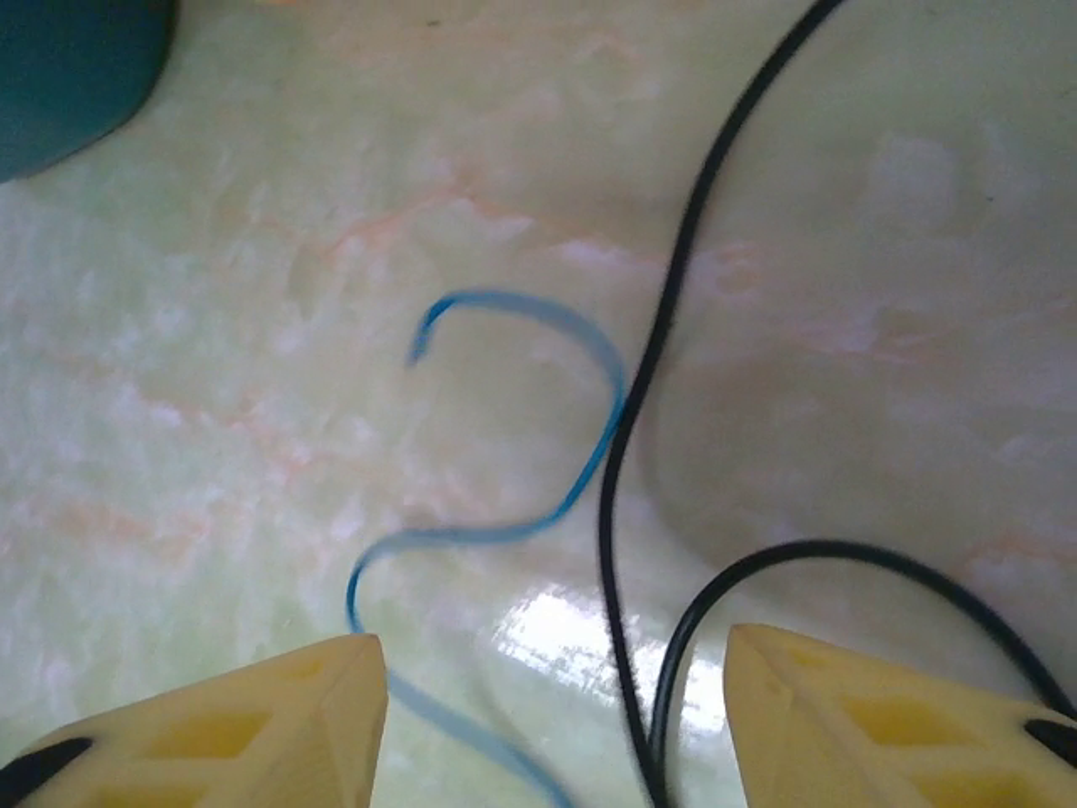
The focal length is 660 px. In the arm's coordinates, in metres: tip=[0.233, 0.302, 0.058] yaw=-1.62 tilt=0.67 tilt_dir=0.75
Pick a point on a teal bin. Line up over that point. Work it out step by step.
Teal bin: at (79, 59)
Spot straight below the gripper: (662, 589)
Error right in the picture ≈ -0.153 m
Error up in the picture ≈ 0.136 m
Picture right, in the arm's axes = (cos(yaw), sin(yaw)) = (cos(-1.62), sin(-1.62)) = (-0.049, -0.999)
Picture up, in the arm's axes = (-sin(yaw), cos(yaw)) = (0.999, -0.049)
Move = error right · picture right + error up · picture up = -0.153 · (-0.049, -0.999) + 0.136 · (0.999, -0.049) = (0.143, 0.146) m
Target = tip + move = (0.233, 0.302) + (0.143, 0.146) = (0.376, 0.448) m
Distance to move = √(0.143² + 0.146²) = 0.204 m
Lined up before moving (within 0.02 m)? 0.204 ≥ 0.02, so no
